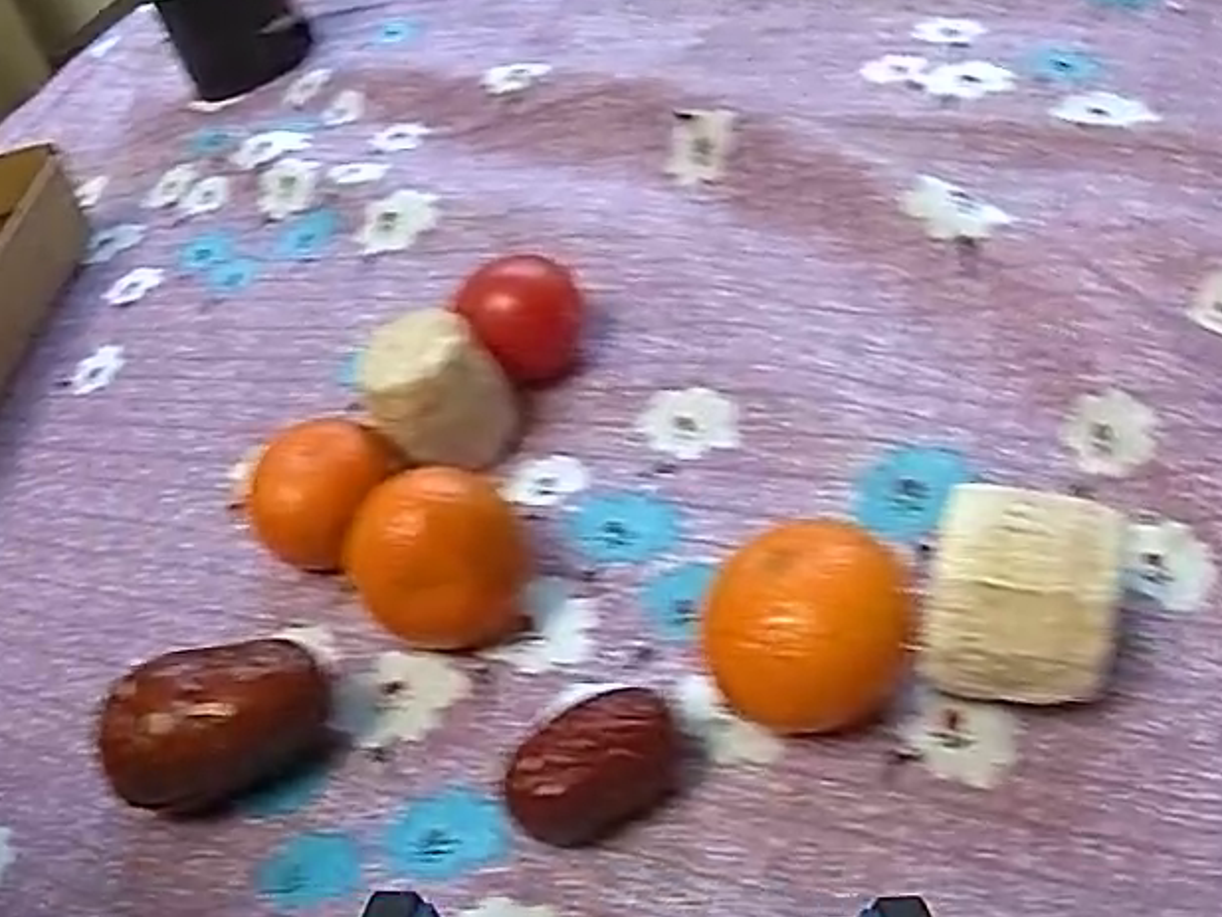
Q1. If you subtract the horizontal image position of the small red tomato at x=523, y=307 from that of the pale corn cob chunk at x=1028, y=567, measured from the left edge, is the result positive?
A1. yes

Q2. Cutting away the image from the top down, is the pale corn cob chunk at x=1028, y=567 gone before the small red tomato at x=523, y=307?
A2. no

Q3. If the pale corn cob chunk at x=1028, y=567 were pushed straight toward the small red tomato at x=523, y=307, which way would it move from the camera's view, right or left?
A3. left

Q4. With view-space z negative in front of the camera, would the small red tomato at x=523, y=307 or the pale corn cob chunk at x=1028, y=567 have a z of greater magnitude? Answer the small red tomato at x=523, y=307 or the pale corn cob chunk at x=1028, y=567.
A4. the small red tomato

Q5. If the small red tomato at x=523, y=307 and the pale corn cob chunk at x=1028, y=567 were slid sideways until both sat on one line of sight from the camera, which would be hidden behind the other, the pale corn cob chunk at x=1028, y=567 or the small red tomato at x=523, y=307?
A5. the small red tomato

